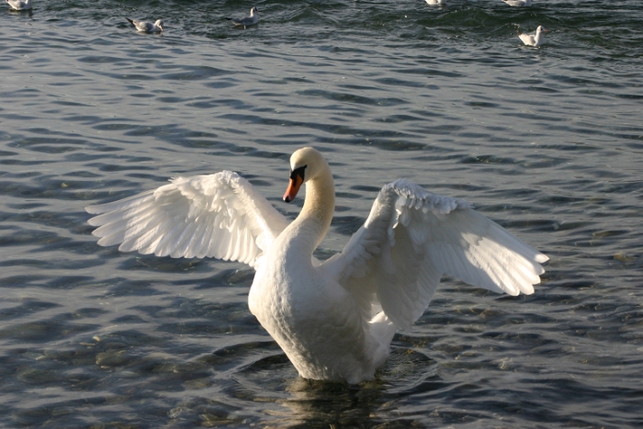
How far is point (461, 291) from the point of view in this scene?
723 cm

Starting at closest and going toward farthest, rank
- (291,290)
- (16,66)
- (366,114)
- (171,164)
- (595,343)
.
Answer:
(291,290)
(595,343)
(171,164)
(366,114)
(16,66)

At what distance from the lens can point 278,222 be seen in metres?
6.08

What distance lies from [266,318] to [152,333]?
4.70 feet

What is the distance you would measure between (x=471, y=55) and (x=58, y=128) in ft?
25.3

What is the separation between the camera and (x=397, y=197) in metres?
5.12

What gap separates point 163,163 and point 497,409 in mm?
5480

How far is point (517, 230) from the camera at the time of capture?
816 cm

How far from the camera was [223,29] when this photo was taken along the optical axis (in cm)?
1788

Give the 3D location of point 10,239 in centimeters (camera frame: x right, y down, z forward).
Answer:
(-274, 22, 786)

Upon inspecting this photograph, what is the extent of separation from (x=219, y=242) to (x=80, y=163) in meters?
3.85

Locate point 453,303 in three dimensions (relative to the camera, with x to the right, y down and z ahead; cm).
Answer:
(103, 70, 700)

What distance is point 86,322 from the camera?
6.55 metres

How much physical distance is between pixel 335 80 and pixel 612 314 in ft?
25.2

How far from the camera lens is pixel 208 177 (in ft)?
20.2

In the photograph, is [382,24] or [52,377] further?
[382,24]

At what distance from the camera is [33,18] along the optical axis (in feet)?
60.5

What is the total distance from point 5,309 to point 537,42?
12.4 m

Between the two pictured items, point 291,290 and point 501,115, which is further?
point 501,115

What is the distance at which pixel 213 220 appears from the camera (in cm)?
648

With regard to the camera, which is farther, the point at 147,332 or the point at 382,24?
the point at 382,24

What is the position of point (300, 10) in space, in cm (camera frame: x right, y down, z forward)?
(-44, -432, 1892)

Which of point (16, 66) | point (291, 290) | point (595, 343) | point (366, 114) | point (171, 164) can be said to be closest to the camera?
point (291, 290)
